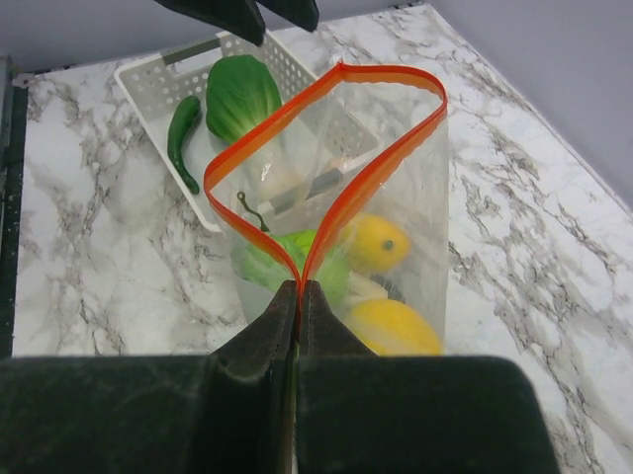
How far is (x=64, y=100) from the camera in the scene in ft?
1.875

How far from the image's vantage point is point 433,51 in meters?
0.651

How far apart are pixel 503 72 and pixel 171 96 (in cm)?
51.8

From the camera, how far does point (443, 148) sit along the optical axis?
52.4cm

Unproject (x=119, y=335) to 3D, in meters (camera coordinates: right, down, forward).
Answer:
(-0.201, 0.097, 0.387)

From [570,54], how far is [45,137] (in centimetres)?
71.9

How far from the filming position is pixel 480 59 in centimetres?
64.3

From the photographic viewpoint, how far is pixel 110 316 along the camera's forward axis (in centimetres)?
39.7

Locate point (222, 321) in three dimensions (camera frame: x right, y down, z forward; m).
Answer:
(-0.099, 0.084, 0.397)

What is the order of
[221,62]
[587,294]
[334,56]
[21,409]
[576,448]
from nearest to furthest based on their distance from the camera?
1. [21,409]
2. [576,448]
3. [587,294]
4. [221,62]
5. [334,56]

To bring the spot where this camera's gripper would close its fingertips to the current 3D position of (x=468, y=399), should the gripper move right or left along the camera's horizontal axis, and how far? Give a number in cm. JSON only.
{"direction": "right", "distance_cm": 1.8}

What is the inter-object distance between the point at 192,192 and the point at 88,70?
32.5cm

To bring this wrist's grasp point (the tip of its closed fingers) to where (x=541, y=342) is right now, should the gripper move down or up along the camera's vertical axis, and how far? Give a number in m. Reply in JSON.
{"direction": "down", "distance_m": 0.085}

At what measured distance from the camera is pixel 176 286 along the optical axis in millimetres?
416

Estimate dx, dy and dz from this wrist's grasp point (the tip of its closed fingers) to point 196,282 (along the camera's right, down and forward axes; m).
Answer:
(-0.126, 0.028, 0.270)

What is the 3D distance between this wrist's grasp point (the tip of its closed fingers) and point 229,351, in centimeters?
6.8

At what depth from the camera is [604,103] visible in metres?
0.486

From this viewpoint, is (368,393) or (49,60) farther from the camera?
(49,60)

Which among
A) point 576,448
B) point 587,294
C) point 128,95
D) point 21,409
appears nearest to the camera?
point 21,409

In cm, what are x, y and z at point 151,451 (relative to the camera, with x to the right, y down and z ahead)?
(-1.3, 1.6, 2.9)

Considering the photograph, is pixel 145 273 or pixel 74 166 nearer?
pixel 145 273

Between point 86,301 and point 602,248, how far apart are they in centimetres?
58.3

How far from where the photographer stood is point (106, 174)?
1.630 ft

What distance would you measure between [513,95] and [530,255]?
29.2cm

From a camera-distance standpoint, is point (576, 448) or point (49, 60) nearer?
point (576, 448)

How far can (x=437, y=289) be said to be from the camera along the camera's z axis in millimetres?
413

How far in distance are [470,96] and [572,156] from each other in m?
0.169
